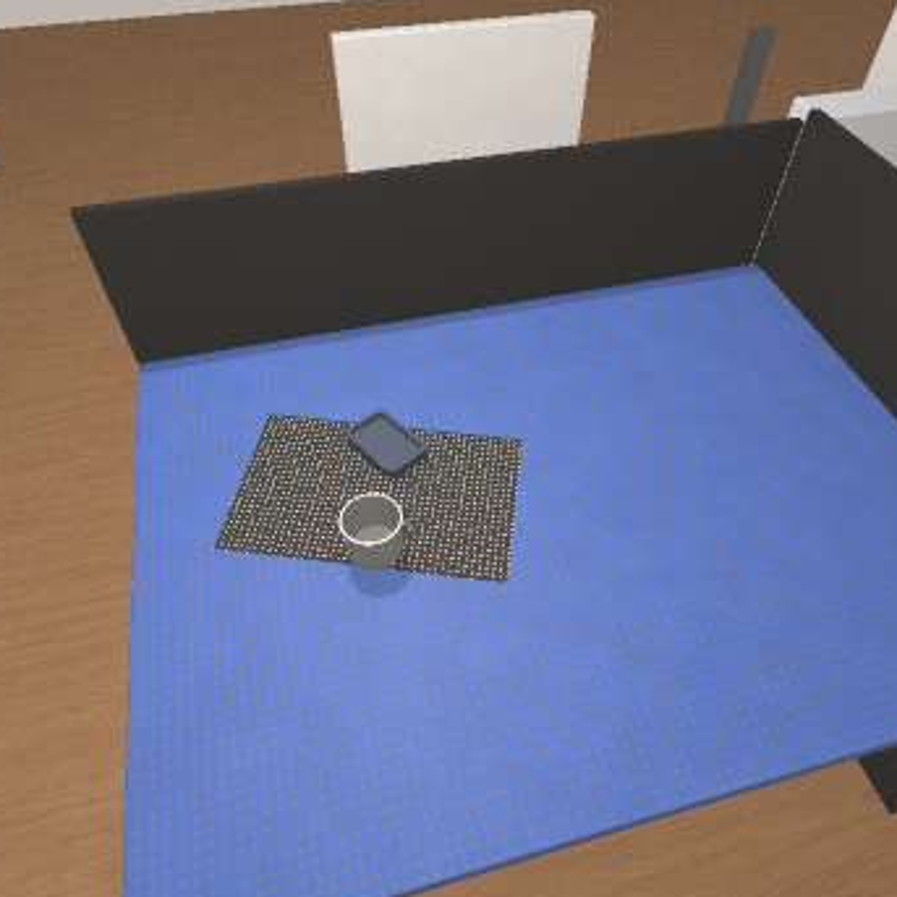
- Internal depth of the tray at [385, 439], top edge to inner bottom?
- 0.4 inches
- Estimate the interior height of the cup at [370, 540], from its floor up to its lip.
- 2.9 inches
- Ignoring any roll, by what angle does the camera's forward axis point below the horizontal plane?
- 49°
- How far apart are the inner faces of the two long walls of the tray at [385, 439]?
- 2.7 inches
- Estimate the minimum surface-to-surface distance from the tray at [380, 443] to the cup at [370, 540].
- 3.6 inches
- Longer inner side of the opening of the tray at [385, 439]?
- 4.4 inches
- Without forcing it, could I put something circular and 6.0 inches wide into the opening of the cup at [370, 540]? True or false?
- false
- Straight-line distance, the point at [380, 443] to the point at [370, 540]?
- 7.5 inches
